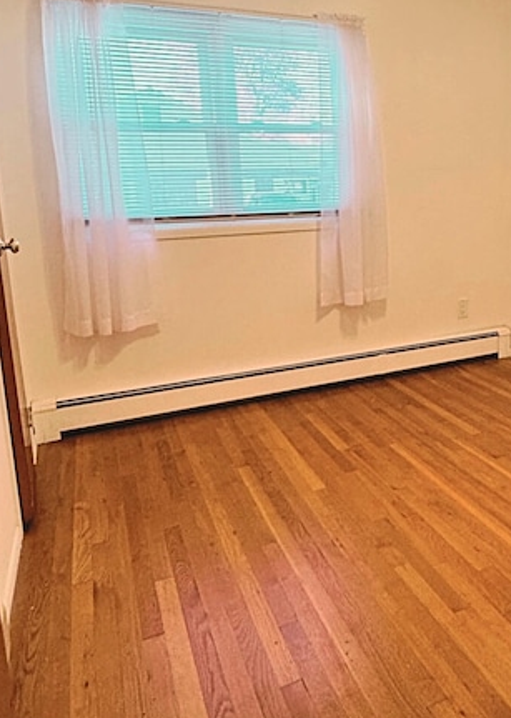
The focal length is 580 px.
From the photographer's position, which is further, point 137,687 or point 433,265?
point 433,265

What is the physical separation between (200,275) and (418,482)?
5.23 feet

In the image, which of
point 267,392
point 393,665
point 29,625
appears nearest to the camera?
point 393,665

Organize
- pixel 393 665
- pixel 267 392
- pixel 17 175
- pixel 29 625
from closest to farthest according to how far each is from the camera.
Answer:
pixel 393 665, pixel 29 625, pixel 17 175, pixel 267 392

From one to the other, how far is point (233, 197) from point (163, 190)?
1.21 ft

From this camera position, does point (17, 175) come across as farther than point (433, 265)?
No

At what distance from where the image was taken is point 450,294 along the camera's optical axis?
369cm

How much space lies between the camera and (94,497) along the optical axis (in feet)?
8.43

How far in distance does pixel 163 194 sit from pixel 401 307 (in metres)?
1.61

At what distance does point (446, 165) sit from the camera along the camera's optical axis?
347cm

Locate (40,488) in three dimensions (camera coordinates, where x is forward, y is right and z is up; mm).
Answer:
(2694, -857, -510)

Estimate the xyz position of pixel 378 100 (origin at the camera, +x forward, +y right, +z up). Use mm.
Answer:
(3227, 739, 1547)

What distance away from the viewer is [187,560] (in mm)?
2092

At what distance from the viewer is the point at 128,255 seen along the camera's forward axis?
9.89 ft

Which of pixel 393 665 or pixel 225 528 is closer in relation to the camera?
pixel 393 665

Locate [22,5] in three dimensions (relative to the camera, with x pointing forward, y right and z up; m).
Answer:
(2.72, -1.06, 1.65)

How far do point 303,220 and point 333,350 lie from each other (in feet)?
2.66

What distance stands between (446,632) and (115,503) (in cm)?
138

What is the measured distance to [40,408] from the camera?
3.07 meters

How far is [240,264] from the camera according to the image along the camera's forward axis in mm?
3261

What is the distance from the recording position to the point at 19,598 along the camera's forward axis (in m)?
2.01

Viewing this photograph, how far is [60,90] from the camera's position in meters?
2.76

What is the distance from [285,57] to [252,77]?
231 millimetres
